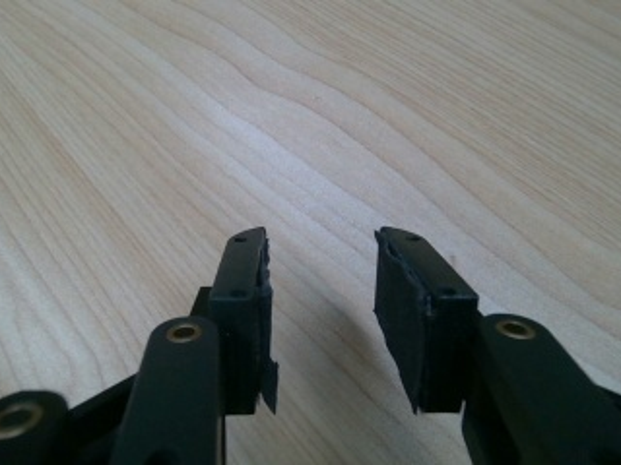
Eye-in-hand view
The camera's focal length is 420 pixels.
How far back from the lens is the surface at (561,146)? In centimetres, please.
15.2

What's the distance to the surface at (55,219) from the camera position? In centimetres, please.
13.3

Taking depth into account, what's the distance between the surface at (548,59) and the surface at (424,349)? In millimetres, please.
152

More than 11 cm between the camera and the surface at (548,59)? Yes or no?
Yes

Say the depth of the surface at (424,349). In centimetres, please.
7.3

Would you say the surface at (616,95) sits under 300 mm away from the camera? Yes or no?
Yes

